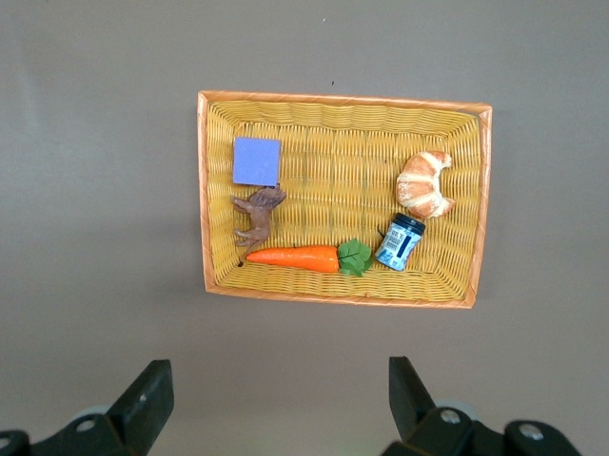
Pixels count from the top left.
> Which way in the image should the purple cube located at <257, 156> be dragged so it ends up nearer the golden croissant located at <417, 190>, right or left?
right
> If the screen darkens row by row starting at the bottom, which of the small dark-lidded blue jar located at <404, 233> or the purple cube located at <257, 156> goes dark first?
the small dark-lidded blue jar
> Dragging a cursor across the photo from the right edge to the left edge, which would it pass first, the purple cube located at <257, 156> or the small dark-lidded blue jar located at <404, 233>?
the small dark-lidded blue jar
